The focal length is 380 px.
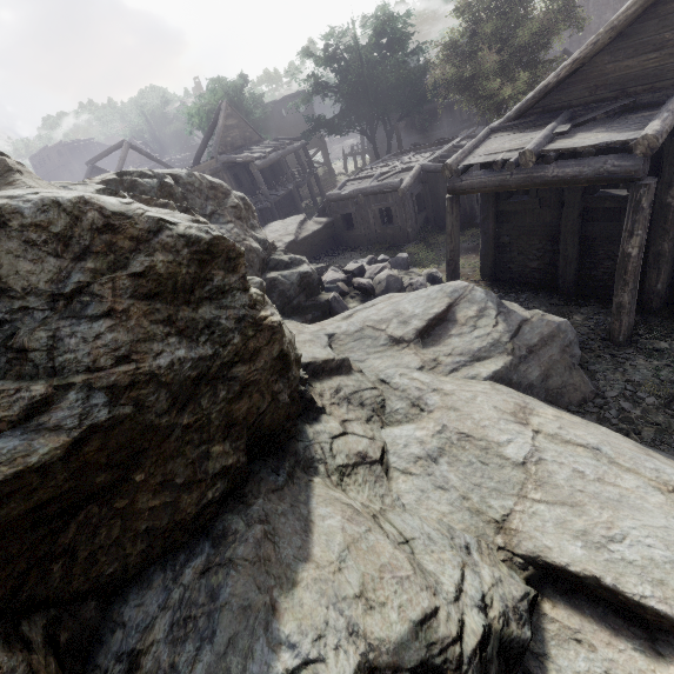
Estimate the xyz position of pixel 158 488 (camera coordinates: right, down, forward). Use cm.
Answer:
(-166, 141, 346)

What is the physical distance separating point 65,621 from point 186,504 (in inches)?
45.8

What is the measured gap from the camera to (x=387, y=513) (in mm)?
4608

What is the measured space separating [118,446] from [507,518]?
4.60 meters

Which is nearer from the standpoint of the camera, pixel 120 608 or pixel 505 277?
pixel 120 608

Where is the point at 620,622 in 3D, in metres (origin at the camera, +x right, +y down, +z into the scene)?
(2.81, 2.83, 3.90)

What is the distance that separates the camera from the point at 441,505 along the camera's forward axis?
5248mm

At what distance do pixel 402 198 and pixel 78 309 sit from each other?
55.2 ft

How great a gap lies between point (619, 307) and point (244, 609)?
32.6 feet

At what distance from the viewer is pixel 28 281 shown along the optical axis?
9.94 feet

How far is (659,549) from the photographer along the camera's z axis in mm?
4162

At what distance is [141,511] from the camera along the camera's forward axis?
132 inches

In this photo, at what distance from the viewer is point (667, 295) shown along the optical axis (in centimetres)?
1012

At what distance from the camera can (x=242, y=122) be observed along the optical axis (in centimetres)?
2713

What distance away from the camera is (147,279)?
336 cm

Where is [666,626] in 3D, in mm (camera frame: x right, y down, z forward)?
(3090, 2718, 3709)

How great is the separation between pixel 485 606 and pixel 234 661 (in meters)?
2.43

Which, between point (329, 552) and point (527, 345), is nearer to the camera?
point (329, 552)

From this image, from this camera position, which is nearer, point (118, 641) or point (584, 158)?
point (118, 641)

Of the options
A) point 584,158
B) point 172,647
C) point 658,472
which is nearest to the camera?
point 172,647

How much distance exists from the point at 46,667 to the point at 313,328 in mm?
7581

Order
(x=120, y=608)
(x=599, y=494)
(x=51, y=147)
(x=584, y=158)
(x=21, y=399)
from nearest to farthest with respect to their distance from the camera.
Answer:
(x=21, y=399)
(x=120, y=608)
(x=599, y=494)
(x=584, y=158)
(x=51, y=147)

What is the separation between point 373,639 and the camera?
3045mm
